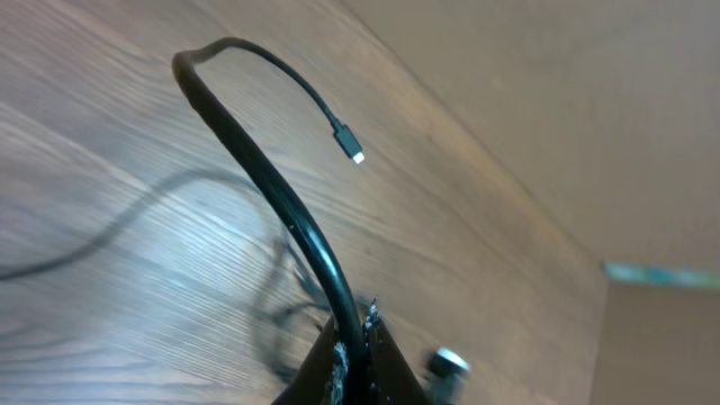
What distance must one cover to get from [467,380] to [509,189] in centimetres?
38.2

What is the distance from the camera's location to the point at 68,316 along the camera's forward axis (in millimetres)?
343

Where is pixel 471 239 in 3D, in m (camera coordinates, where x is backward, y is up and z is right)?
(-0.681, -0.067, 0.206)

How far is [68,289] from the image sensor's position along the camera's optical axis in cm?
34.4

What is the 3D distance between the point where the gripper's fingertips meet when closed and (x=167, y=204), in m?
0.370

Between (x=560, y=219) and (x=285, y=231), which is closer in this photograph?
(x=285, y=231)

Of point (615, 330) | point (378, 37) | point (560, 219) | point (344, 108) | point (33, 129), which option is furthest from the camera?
point (615, 330)

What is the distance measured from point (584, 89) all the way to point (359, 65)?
0.333m

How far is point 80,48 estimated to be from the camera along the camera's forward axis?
1.191 feet

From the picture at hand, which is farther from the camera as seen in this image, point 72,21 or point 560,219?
point 560,219

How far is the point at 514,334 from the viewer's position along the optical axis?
73.7 centimetres

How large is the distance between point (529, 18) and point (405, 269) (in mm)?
392

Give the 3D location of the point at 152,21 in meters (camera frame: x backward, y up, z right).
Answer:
(-0.402, 0.201, -0.232)

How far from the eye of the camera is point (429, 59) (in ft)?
1.931

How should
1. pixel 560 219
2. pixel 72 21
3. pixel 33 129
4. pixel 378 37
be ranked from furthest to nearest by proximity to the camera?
pixel 560 219, pixel 378 37, pixel 72 21, pixel 33 129

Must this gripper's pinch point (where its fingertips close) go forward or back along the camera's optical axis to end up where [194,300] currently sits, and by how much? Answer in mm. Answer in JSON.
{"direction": "forward", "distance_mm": 311}

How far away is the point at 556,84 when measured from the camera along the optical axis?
54.0 centimetres

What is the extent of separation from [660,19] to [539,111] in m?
0.200

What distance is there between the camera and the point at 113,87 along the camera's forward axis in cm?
37.6

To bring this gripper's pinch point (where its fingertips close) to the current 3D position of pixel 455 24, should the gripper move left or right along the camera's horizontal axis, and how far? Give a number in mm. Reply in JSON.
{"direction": "right", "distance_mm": 135}

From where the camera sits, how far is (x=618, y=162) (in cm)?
62.7

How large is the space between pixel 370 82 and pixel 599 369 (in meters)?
0.896

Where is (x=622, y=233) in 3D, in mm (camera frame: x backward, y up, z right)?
(-805, -68, 582)

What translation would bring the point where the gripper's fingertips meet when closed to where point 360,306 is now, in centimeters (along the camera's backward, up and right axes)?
(-43.6, -11.6, 0.0)

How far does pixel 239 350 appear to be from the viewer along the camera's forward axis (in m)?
0.430

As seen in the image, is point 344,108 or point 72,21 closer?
point 72,21

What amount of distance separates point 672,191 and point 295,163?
65.5 centimetres
